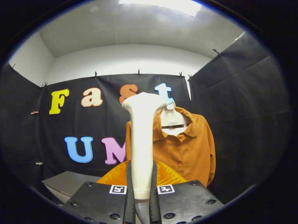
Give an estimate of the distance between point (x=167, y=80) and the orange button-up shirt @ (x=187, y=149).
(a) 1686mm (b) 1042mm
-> (b)
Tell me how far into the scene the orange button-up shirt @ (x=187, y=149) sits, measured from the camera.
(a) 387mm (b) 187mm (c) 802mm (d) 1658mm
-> (a)
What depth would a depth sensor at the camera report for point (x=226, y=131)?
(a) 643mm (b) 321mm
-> (a)
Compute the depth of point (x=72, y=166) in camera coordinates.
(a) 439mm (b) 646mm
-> (b)
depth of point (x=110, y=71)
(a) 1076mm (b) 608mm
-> (a)
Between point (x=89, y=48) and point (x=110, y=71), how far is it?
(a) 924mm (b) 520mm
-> (a)
